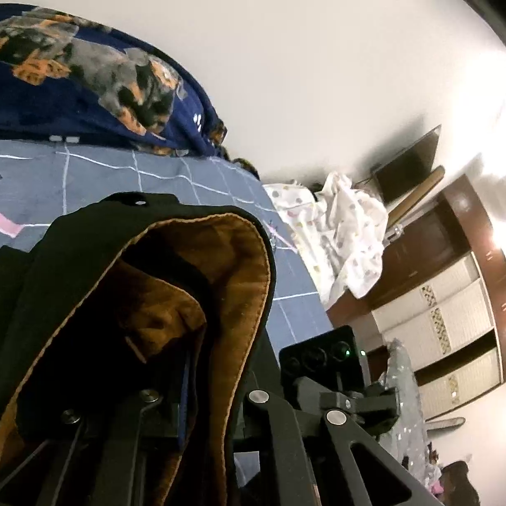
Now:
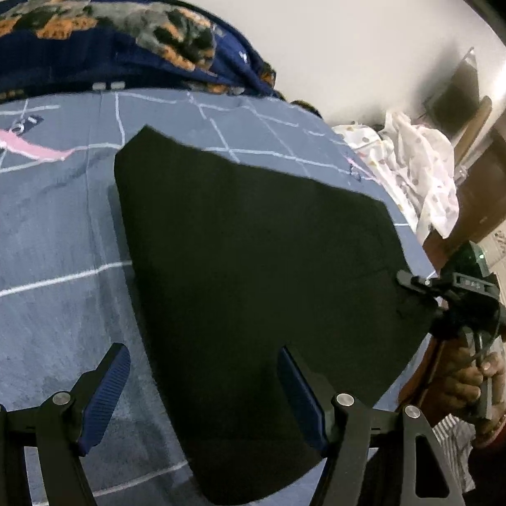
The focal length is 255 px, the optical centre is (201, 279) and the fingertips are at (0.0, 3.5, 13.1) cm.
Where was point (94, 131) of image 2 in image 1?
[42, 202]
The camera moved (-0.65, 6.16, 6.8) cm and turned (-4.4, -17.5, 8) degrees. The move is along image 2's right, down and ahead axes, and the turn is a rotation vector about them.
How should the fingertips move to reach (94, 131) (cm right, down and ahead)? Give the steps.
In image 1: (42, 202)
Lens distortion: too large to triangulate
Depth by eye ~ 20.7 cm
Right of the camera ~ -10.6 cm
Down from the camera ~ -14.9 cm
From the fingertips = (right, down, depth) - fingertips = (-10.6, -14.9, 20.7) - (0.0, 3.5, 13.1) = (-10.6, -18.4, 7.6) cm
Is that point where the fingertips would close? no
